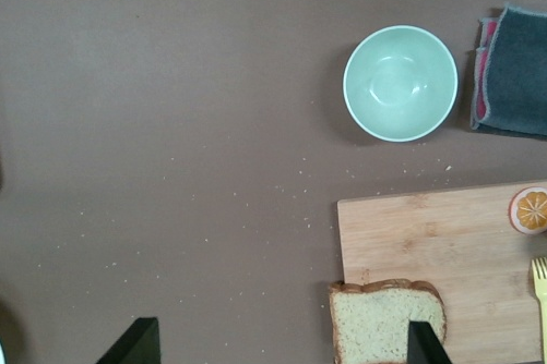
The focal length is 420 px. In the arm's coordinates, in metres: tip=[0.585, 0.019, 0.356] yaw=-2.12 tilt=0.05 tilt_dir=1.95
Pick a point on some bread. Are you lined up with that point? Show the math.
Bread: at (371, 314)
Going straight down, the gripper lands at: (312, 179)
Gap right in the picture ≈ 0.072 m
Gap up in the picture ≈ -0.162 m
Picture right, in the arm's axes = (cos(yaw), sin(yaw)) = (cos(-2.12), sin(-2.12)) = (-0.522, -0.853)
Picture up, in the arm's axes = (-sin(yaw), cos(yaw)) = (0.853, -0.522)
Move = gap right · picture right + gap up · picture up = 0.072 · (-0.522, -0.853) + (-0.162) · (0.853, -0.522) = (-0.176, 0.023) m
Goal = tip + move = (0.585, 0.019) + (-0.176, 0.023) = (0.409, 0.042) m
Length of the move = √((-0.176)² + 0.023²) = 0.177 m
Lined up (within 0.02 m)? 0.177 ≥ 0.02, so no
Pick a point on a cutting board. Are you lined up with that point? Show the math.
Cutting board: at (451, 240)
Going straight down, the gripper lands at: (312, 179)
Gap right in the picture ≈ 0.170 m
Gap up in the picture ≈ -0.074 m
Picture right, in the arm's axes = (cos(yaw), sin(yaw)) = (cos(-2.12), sin(-2.12)) = (-0.522, -0.853)
Picture up, in the arm's axes = (-sin(yaw), cos(yaw)) = (0.853, -0.522)
Move = gap right · picture right + gap up · picture up = 0.170 · (-0.522, -0.853) + (-0.074) · (0.853, -0.522) = (-0.152, -0.106) m
Goal = tip + move = (0.585, 0.019) + (-0.152, -0.106) = (0.433, -0.087) m
Length of the move = √((-0.152)² + (-0.106)²) = 0.185 m
Lined up (within 0.02 m)? 0.185 ≥ 0.02, so no
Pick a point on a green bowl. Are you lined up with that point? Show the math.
Green bowl: at (401, 74)
Going straight down, the gripper lands at: (312, 179)
Gap right in the picture ≈ 0.103 m
Gap up in the picture ≈ 0.124 m
Picture right, in the arm's axes = (cos(yaw), sin(yaw)) = (cos(-2.12), sin(-2.12)) = (-0.522, -0.853)
Picture up, in the arm's axes = (-sin(yaw), cos(yaw)) = (0.853, -0.522)
Move = gap right · picture right + gap up · picture up = 0.103 · (-0.522, -0.853) + 0.124 · (0.853, -0.522) = (0.052, -0.153) m
Goal = tip + move = (0.585, 0.019) + (0.052, -0.153) = (0.637, -0.134) m
Length of the move = √(0.052² + (-0.153)²) = 0.162 m
Lined up (within 0.02 m)? 0.162 ≥ 0.02, so no
